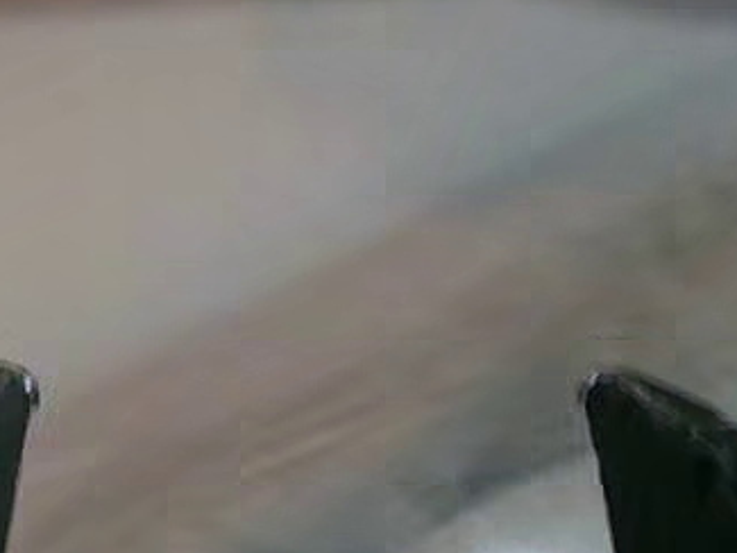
What depth does the camera see the point at x=450, y=327 at? I need it in meters. Number only. 0.277
Which one's nearer, the point at x=359, y=411 or the point at x=636, y=488? point at x=636, y=488
Which is nearest the camera out of the point at x=602, y=411 and the point at x=1, y=436? point at x=1, y=436
